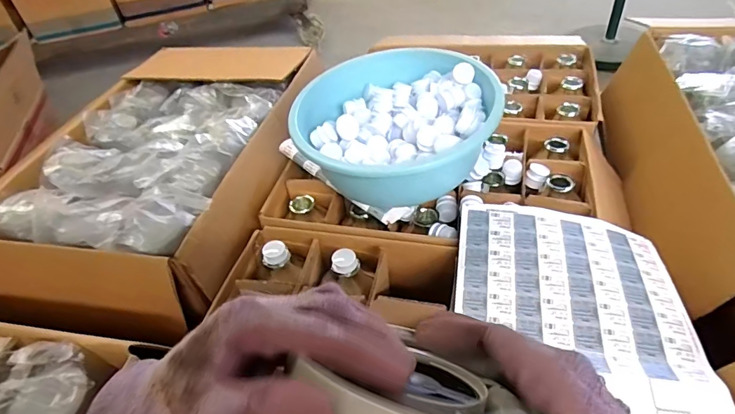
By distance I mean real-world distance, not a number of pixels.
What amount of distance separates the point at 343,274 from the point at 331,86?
0.385m

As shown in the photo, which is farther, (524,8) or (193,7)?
(524,8)

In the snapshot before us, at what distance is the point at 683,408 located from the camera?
0.498 metres

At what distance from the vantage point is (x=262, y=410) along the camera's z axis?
18.7 cm

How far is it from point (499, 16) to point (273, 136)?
1.780 meters

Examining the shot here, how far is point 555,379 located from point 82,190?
0.868 meters

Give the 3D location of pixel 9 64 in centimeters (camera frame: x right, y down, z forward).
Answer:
(-82.8, -33.0, 105.1)

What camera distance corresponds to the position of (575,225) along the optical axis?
70.8 cm

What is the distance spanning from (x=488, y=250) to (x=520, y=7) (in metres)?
1.912

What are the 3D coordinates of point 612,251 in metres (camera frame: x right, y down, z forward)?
(0.361, 0.066, 0.670)

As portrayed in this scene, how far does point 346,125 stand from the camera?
0.819 meters

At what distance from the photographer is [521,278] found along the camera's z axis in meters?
0.659

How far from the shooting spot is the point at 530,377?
21.1 centimetres

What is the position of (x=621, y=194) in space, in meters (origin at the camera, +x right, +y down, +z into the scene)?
(0.497, -0.025, 0.891)

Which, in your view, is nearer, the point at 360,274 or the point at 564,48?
the point at 360,274

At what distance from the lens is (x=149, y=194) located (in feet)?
2.492

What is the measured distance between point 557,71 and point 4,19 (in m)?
2.144

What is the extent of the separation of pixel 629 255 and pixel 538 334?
0.200m

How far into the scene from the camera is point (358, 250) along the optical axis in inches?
30.06

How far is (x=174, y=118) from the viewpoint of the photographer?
995 millimetres

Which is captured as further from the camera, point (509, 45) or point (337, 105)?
point (509, 45)

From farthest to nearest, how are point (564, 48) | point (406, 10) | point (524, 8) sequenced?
point (406, 10)
point (524, 8)
point (564, 48)

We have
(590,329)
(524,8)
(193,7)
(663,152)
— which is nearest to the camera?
(590,329)
